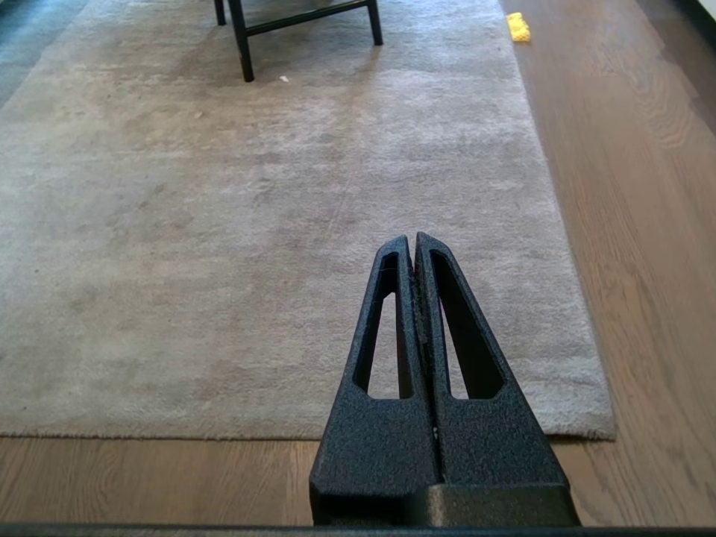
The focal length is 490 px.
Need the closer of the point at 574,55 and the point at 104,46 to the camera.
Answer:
The point at 574,55 is closest.
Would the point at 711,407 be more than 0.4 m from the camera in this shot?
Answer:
Yes.
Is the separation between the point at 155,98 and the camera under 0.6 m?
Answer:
No.
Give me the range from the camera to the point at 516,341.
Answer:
0.80 m, roughly.
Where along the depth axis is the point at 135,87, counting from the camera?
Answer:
Its depth is about 1.38 m.
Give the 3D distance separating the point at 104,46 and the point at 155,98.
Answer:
roughly 0.40 m
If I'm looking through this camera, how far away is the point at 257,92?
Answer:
About 1.32 m.
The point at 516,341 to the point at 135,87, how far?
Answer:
Estimated: 1.24 m.
